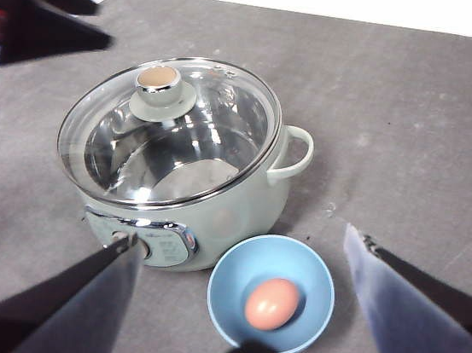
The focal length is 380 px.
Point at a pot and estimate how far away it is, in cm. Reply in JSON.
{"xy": [248, 205], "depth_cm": 38.3}
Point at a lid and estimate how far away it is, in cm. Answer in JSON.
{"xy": [224, 128], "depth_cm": 50.0}
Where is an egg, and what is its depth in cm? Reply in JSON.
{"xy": [271, 303], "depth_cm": 37.5}
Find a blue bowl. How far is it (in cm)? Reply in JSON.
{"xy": [224, 292], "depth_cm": 39.4}
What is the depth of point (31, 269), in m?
0.473
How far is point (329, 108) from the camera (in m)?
0.613
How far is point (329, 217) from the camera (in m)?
0.479
